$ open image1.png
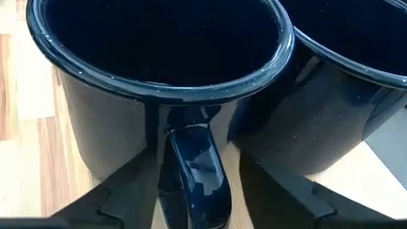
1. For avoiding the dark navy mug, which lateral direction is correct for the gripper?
Left.
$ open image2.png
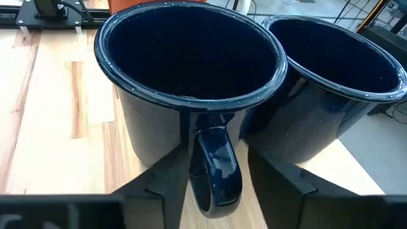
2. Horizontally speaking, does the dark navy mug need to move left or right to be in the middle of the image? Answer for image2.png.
Left.
